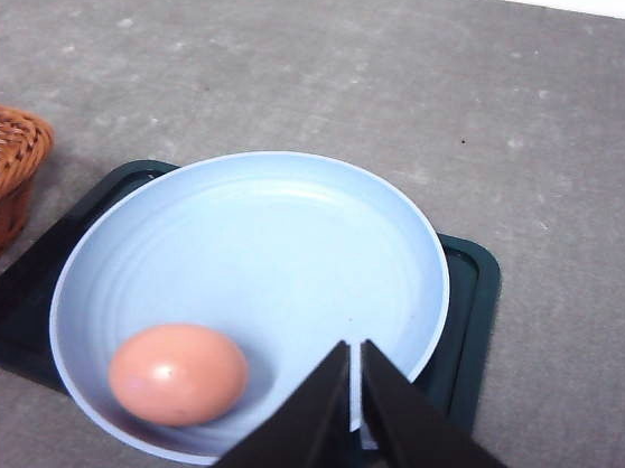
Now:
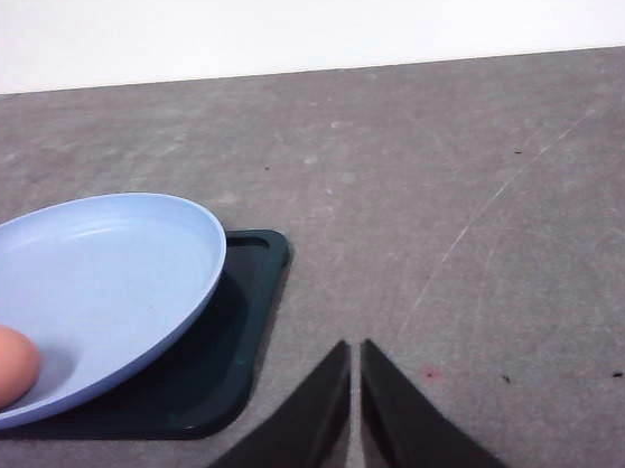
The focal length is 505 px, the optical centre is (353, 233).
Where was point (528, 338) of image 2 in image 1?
out of view
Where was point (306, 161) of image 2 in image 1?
[510, 144]
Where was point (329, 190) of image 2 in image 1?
[542, 198]
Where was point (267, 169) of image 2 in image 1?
[464, 143]
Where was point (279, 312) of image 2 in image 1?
[489, 367]
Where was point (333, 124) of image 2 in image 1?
[541, 94]
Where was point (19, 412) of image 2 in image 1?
hidden
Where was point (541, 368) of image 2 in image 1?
out of view
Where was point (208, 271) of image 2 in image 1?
[420, 298]
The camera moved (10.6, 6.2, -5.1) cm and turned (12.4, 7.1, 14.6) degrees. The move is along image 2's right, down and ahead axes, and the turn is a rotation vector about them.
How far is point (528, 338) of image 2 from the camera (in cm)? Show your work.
Match in image 1: out of view, so can't triangulate
Depth ≈ 27.0 cm
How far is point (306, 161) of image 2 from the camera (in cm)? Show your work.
Match in image 1: (510, 144)
Lens distortion: small
Without the rotation = (510, 144) rotated by (-12.4, -7.1, -14.6) degrees = (429, 227)
Disparity in x = 429 - 306 = 123 px
Pixels from centre = 429 - 353 = 76 px
Depth = (focal length * move right - pixels from centre * move ahead) / disparity = (505 * 10.6 - 76 * (-5.1)) / 123 = (5353 - (-387.6)) / 123 = 5740.6 / 123 = 46.7 cm
